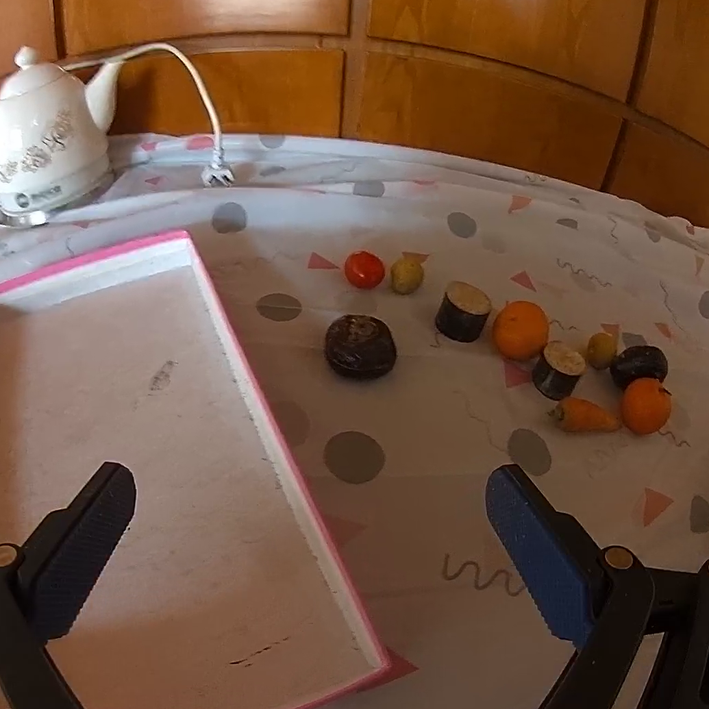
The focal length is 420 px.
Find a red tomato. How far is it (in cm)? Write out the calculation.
Pixel: (363, 268)
Edge pixels: (344, 260), (384, 280)
Span in pixels = √((384 - 344)² + (280 - 260)²) = 45 px
Real span ≈ 3.2 cm
Depth = focal length × real span / span in pixels = 420 × 3.2 / 45 = 29.9 cm
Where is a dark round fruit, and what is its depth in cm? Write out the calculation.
Pixel: (359, 347)
Edge pixels: (323, 347), (396, 347)
Span in pixels = 396 - 323 = 73 px
Real span ≈ 4.1 cm
Depth = focal length × real span / span in pixels = 420 × 4.1 / 73 = 23.6 cm
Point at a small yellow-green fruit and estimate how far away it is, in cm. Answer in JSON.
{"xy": [407, 275], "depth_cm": 29.3}
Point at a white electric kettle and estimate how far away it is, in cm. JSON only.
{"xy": [40, 142], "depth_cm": 32.4}
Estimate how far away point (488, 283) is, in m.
0.325
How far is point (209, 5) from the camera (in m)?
0.356
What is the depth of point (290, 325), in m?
0.267
